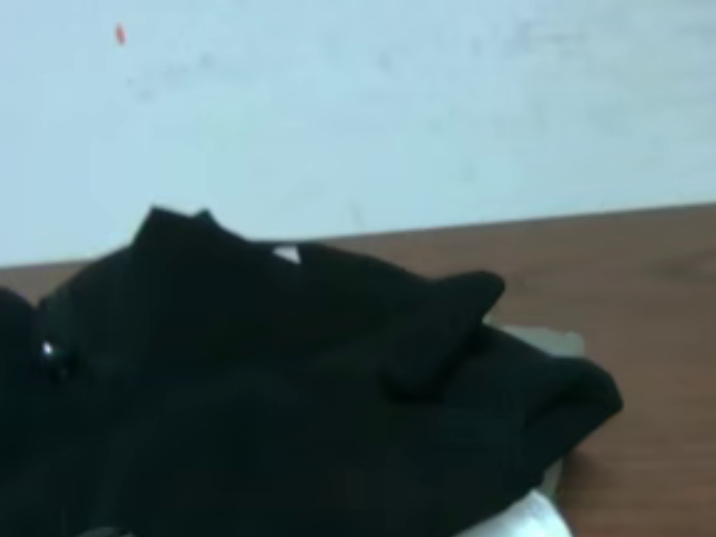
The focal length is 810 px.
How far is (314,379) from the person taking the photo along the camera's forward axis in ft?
0.779

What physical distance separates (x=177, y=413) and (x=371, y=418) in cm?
5.2

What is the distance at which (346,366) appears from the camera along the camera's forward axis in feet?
0.795

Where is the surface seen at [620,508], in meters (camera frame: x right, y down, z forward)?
(0.121, 0.112, 0.357)

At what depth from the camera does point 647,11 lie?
56.0cm

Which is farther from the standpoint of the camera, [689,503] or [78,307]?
[689,503]

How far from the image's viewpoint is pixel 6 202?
66.8 centimetres

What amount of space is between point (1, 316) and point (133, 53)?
367mm

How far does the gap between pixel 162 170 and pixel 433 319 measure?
16.29 inches

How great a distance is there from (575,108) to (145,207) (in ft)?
1.102

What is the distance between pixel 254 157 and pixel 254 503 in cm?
44.9

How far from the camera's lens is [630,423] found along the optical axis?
0.405 metres

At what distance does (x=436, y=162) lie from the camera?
0.626 m

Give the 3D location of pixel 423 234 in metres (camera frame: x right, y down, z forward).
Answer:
(0.053, -0.026, 0.639)

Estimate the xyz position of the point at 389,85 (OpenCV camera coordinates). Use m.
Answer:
(0.025, -0.134, 0.602)

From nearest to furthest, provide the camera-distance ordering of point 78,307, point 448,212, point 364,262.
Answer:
point 78,307
point 364,262
point 448,212

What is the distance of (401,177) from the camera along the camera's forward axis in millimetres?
634

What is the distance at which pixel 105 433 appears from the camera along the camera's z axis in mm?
232

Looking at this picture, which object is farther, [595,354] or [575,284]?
[575,284]

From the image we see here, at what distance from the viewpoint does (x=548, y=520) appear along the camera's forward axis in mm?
254

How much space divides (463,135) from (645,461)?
0.312 metres

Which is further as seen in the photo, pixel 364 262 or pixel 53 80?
pixel 53 80

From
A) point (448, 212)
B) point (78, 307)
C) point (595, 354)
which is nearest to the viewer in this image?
point (78, 307)
